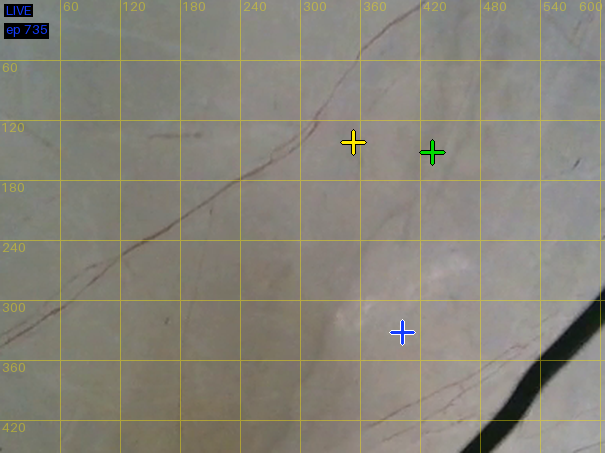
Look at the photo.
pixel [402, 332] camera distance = 9.8 cm
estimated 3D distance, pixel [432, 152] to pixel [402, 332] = 2.9 cm
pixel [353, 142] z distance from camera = 8.8 cm
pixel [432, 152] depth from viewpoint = 9.1 cm
